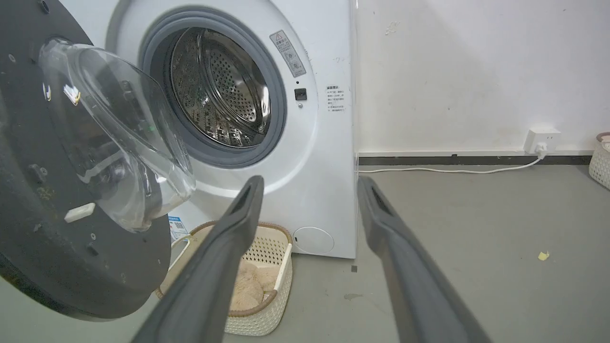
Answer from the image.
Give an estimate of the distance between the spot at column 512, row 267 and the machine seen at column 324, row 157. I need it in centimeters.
58.7 cm
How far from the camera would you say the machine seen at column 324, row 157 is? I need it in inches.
19.2 in
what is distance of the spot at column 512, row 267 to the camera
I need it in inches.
23.2 in
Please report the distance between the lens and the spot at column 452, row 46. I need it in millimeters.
778 mm
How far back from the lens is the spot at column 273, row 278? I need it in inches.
23.6 in
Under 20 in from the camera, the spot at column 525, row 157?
no
